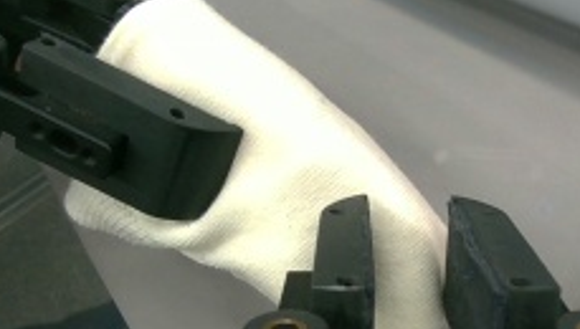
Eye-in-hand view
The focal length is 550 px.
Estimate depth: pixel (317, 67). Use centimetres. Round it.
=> Looks like 22 cm.
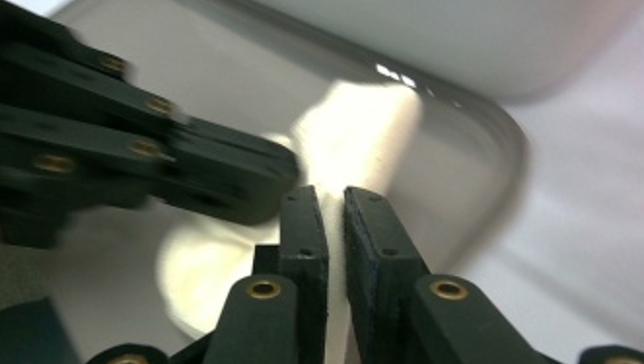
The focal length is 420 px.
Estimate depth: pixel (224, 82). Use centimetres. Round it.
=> Looks like 21 cm.
